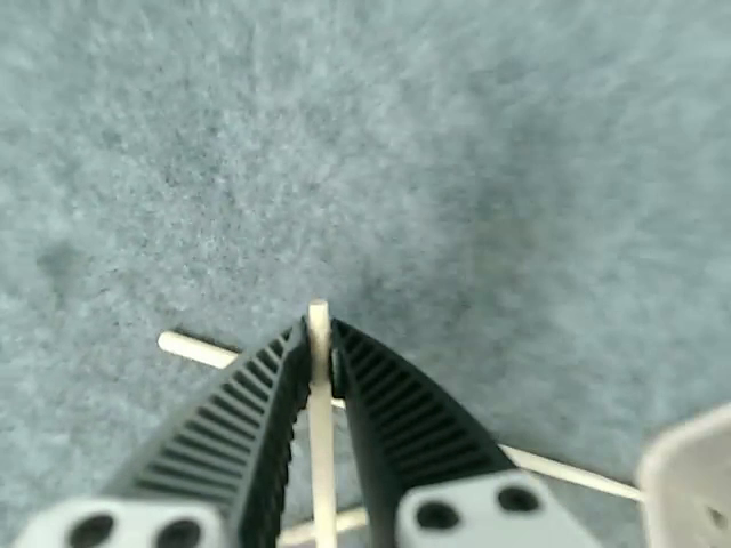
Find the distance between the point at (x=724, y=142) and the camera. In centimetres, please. 18.5 cm
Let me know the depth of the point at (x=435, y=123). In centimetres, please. 16.0 cm
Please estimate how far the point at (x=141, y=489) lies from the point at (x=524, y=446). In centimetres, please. 14.7 cm
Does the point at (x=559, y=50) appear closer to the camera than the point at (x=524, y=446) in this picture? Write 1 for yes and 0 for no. 1
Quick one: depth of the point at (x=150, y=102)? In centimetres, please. 14.0 cm
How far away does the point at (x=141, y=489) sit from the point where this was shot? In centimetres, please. 8.0 cm
